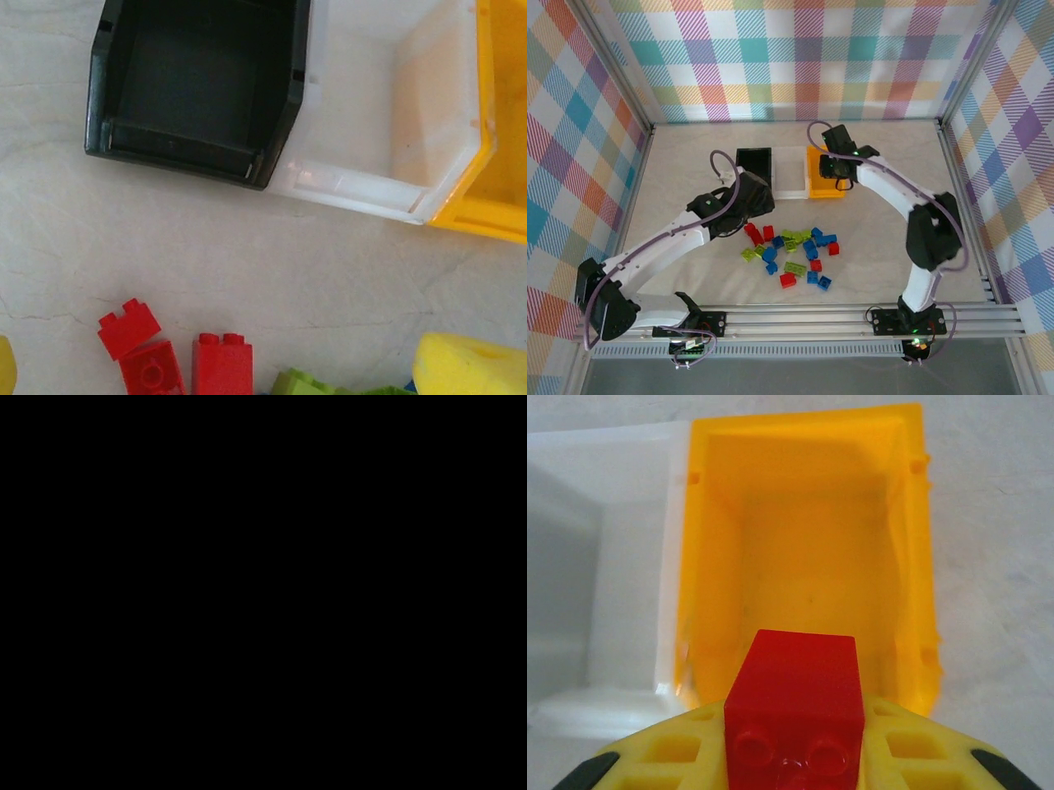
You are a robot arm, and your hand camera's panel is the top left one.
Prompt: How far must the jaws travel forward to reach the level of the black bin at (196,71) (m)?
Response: 0.254 m.

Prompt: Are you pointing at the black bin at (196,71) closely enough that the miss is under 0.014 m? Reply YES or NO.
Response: NO.

